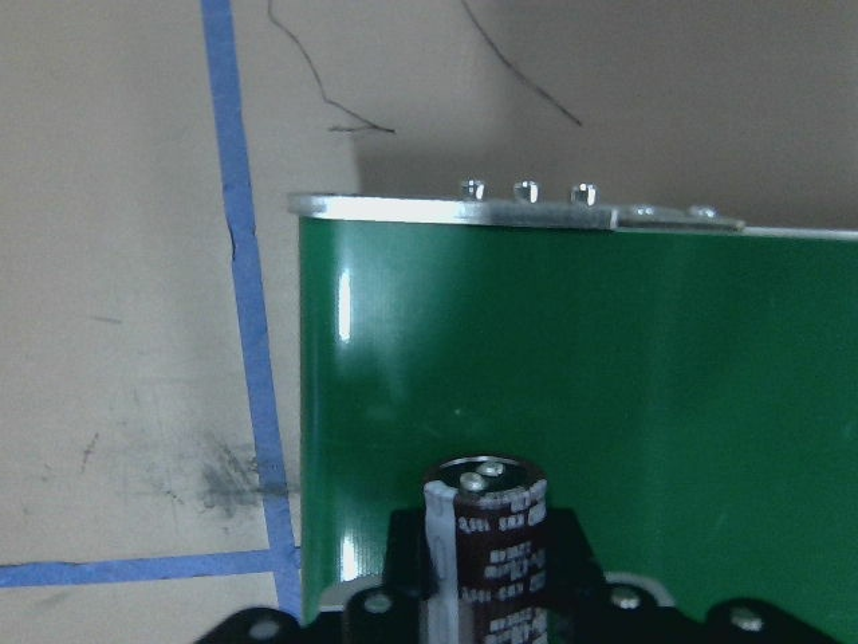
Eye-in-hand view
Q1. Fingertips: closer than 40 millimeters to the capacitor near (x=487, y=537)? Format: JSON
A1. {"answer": true}

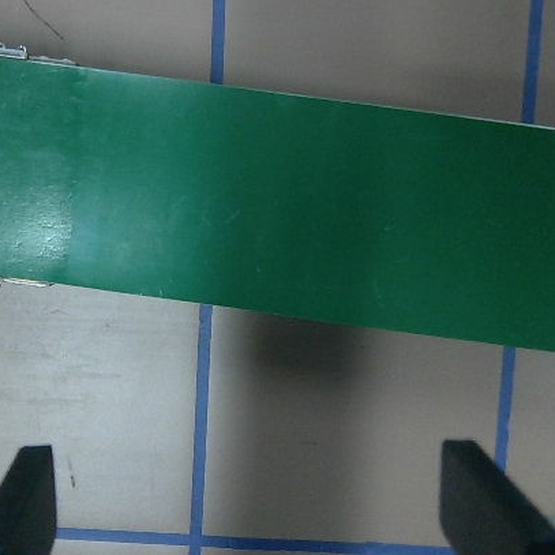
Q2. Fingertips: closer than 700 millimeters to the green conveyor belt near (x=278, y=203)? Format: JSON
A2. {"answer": true}

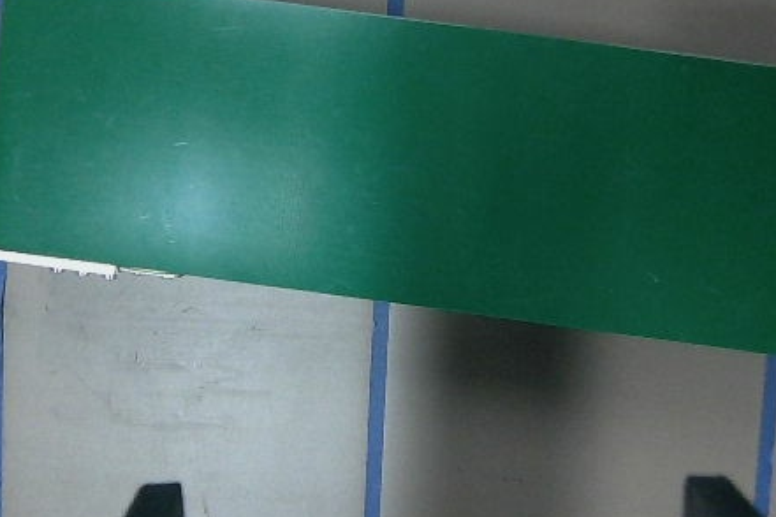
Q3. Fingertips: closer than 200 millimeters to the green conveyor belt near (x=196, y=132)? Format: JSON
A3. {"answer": false}

